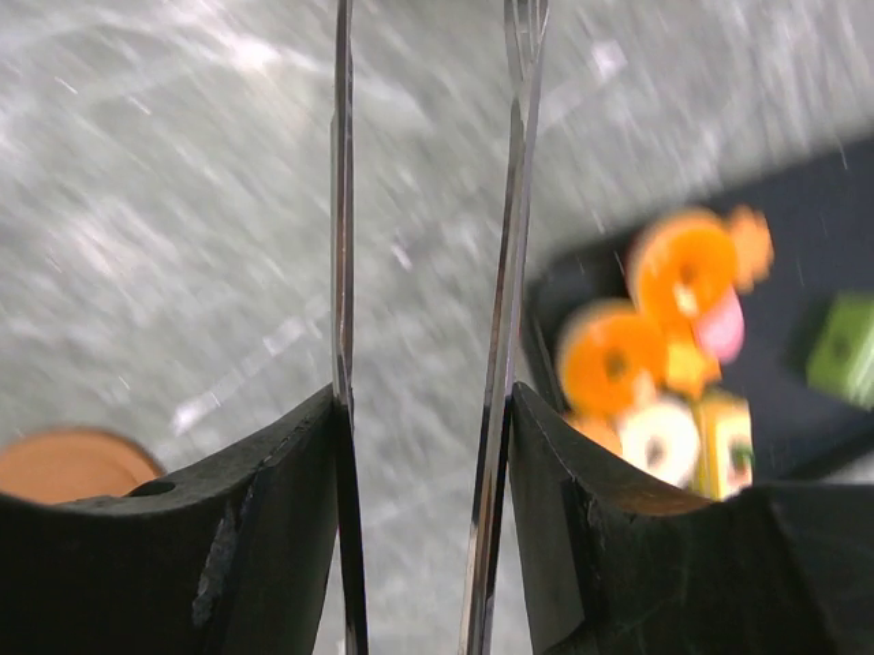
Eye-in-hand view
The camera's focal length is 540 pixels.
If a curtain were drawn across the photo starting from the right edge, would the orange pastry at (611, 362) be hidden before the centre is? Yes
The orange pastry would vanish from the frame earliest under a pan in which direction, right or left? Left
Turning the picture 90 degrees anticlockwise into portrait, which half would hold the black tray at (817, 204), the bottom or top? Top
